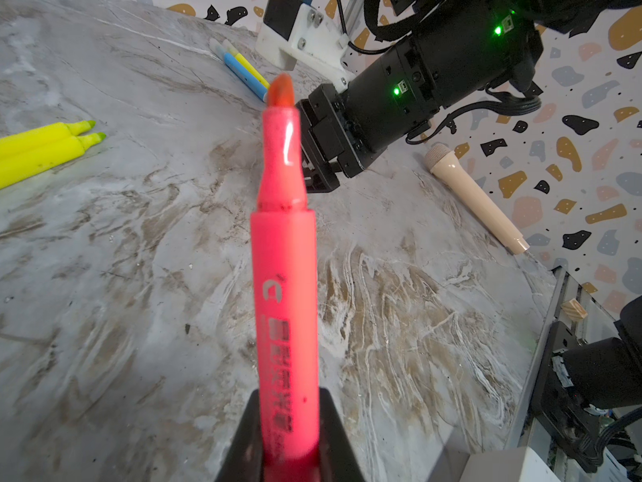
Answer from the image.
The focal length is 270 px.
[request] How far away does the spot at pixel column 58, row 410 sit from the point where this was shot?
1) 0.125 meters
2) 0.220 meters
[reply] 1
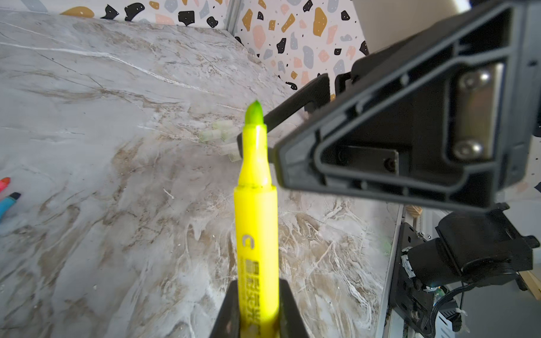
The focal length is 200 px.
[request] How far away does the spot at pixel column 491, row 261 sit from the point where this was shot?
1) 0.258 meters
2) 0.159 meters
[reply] 1
